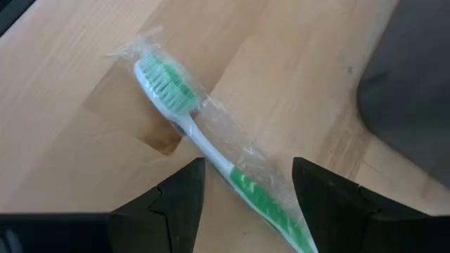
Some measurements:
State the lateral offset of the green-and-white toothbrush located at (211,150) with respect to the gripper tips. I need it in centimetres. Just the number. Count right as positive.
-1.7

